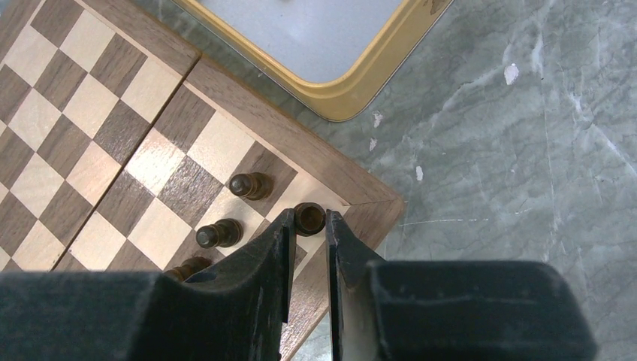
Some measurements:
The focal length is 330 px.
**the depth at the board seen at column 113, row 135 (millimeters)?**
196 mm

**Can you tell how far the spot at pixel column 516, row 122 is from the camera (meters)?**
0.180 m

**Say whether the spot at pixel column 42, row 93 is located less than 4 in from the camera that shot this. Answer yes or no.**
no

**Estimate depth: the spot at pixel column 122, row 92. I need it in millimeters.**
197 mm

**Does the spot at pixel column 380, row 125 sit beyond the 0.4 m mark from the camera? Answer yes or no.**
no

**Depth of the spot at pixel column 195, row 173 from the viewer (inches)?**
7.3 in

